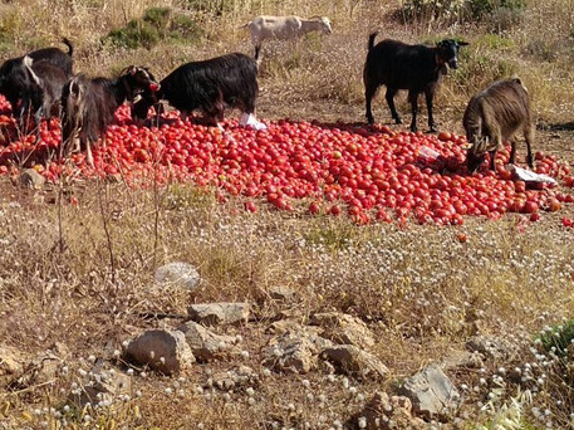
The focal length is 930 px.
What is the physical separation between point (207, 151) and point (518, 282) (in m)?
4.39

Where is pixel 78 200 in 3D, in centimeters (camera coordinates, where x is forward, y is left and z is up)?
(701, 159, 10)

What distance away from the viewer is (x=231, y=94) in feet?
37.8

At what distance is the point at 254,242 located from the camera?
22.0ft

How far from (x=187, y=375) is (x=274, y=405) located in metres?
0.51

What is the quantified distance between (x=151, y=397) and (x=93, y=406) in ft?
1.33

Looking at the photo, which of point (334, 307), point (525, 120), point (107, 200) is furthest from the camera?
point (525, 120)

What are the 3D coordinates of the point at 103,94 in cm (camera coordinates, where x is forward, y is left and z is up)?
(972, 195, 127)

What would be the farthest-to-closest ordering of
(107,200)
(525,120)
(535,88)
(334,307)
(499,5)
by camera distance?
(499,5), (535,88), (525,120), (107,200), (334,307)

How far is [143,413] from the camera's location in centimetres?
418

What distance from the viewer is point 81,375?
4378mm

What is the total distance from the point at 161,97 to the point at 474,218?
4.35m

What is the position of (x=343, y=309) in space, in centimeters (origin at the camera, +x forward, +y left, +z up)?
(594, -33, -57)

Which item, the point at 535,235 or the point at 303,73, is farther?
the point at 303,73

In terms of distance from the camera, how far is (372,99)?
44.4ft

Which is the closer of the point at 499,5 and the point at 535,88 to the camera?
the point at 535,88

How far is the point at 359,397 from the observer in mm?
4488

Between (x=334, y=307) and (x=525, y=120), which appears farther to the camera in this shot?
(x=525, y=120)

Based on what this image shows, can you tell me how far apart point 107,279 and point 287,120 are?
727 cm

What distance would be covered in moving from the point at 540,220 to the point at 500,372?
4.37 m

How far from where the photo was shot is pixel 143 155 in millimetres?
9778

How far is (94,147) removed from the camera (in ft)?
31.3

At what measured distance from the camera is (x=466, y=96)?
45.3 feet
